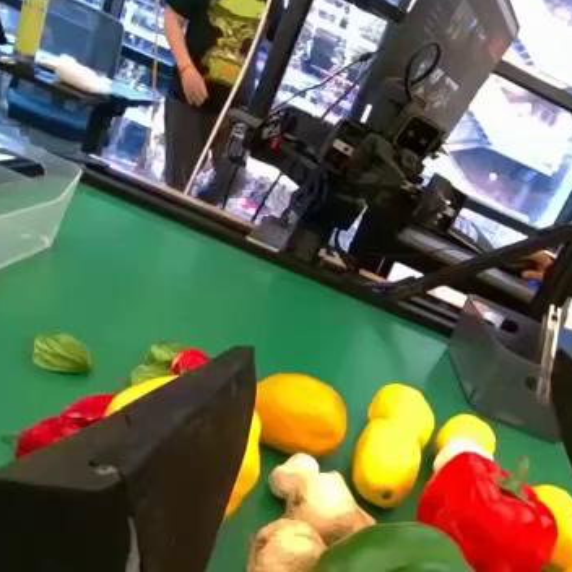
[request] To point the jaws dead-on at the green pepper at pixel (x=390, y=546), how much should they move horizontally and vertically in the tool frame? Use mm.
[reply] right by 8 mm / down by 142 mm
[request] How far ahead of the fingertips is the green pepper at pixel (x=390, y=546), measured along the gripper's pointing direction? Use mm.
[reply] approx. 91 mm
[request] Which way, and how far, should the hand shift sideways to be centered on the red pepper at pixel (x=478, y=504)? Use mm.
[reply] right by 63 mm
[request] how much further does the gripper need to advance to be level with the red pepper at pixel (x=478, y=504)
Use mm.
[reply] approx. 145 mm
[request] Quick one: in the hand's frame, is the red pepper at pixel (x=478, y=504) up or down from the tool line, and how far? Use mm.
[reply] down by 167 mm
